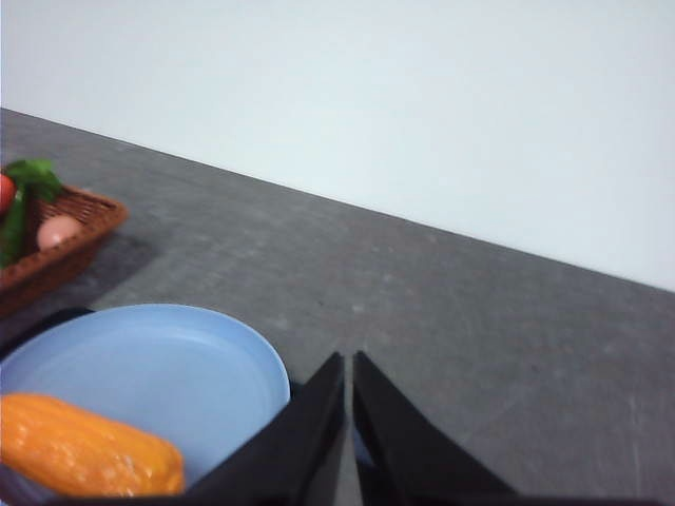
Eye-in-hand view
Is the separation between the corn at column 83, row 453 and the camera under 43 cm? Return a boolean. Answer: true
Which of the two, the spot at pixel column 304, row 54 or the plate at column 159, row 363, is further from the camera? Answer: spot at pixel column 304, row 54
Can you tell how far the spot at pixel column 32, row 441 is from the camera? (in cm) Number only. Answer: 26.2
Which is closest to the camera between the spot at pixel column 135, row 135 and the spot at pixel column 153, row 242? Answer: spot at pixel column 153, row 242
Checking: how far is the corn at column 83, row 453 from the plate at column 159, row 363? (in cm) Number only. Answer: 12.6
Tell me the distance from the camera to the spot at pixel column 394, row 395. (in cm) Number only. Answer: 9.4
Need the closer of the spot at pixel column 574, row 42 and the spot at pixel column 135, row 27 to the camera. Answer: spot at pixel column 574, row 42
